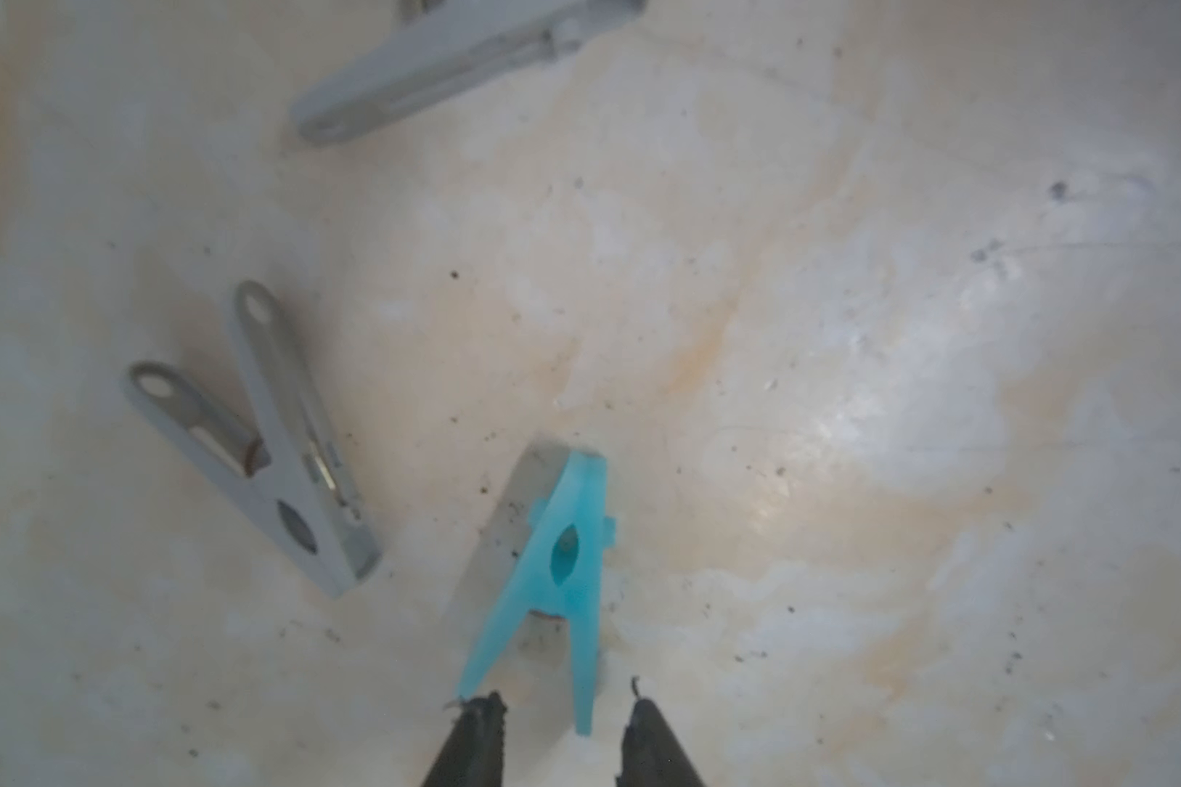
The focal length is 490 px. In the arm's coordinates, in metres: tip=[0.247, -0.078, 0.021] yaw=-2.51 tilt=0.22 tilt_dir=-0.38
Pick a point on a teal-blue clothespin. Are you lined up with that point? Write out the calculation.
Teal-blue clothespin: pixel (559, 571)
Where the gripper would land: (550, 668)
Error right in the image ≈ 0.003 m
Error up in the image ≈ 0.028 m
Image right, in the arm's axes = (cos(yaw), sin(yaw)) = (cos(-2.51), sin(-2.51)) = (-0.807, -0.590)
Image up, in the arm's axes = (-sin(yaw), cos(yaw)) = (0.590, -0.807)
Move = error right · image right + error up · image up = 0.003 · (-0.807, -0.590) + 0.028 · (0.590, -0.807) = (0.014, -0.024) m
New position = tip + move = (0.247, -0.078) + (0.014, -0.024) = (0.261, -0.102) m
Distance to move = √(0.014² + (-0.024)²) = 0.028 m
Lined up (within 0.02 m)? 0.028 ≥ 0.02, so no
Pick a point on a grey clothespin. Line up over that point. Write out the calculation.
Grey clothespin: pixel (270, 442)
Where the gripper would land: (550, 668)
Error right in the image ≈ -0.048 m
Error up in the image ≈ 0.050 m
Image right, in the arm's axes = (cos(yaw), sin(yaw)) = (cos(-2.51), sin(-2.51)) = (-0.807, -0.590)
Image up, in the arm's axes = (-sin(yaw), cos(yaw)) = (0.590, -0.807)
Move = error right · image right + error up · image up = -0.048 · (-0.807, -0.590) + 0.050 · (0.590, -0.807) = (0.068, -0.012) m
New position = tip + move = (0.247, -0.078) + (0.068, -0.012) = (0.315, -0.090) m
Distance to move = √(0.068² + (-0.012)²) = 0.069 m
Lined up already (within 0.02 m)? 0.069 ≥ 0.02, so no
